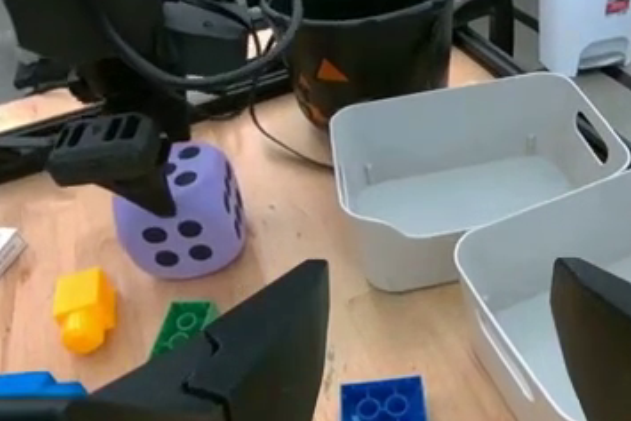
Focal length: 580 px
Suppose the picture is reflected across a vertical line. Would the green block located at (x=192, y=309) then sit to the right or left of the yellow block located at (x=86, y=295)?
left

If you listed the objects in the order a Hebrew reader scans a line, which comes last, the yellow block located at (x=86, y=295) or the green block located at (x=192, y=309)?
the yellow block

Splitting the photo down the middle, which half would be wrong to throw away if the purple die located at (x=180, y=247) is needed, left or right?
left

